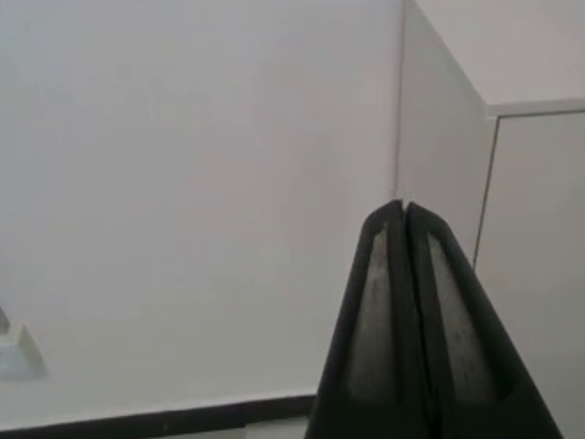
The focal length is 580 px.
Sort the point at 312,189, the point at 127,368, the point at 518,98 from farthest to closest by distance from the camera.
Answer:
the point at 127,368 → the point at 312,189 → the point at 518,98

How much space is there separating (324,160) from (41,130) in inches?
12.58

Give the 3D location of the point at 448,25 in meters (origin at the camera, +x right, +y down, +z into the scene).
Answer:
(0.134, -0.166, 0.494)

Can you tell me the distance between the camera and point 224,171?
2.394 ft

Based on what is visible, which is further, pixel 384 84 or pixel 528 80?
pixel 384 84

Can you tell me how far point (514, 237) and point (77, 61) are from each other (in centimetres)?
47.3

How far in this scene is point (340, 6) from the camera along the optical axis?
61.3 centimetres

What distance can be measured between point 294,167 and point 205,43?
18.2 cm

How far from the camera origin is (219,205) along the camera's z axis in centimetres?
76.2

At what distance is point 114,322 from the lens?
2.899ft

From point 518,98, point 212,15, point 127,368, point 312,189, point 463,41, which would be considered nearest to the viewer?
point 518,98

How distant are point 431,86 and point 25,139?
1.485ft

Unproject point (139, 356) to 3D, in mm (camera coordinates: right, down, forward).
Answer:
(-236, 215, 934)

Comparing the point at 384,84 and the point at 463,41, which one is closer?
the point at 463,41

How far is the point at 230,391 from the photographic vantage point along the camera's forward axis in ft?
3.312

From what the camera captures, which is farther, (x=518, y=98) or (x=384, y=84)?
(x=384, y=84)

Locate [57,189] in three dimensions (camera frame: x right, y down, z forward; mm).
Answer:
(-277, -35, 733)

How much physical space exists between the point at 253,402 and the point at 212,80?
23.62 inches

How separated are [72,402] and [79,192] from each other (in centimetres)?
43.8

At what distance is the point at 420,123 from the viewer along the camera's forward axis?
57.5cm

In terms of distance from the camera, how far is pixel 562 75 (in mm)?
401

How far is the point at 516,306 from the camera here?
490mm

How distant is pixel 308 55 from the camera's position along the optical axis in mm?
644
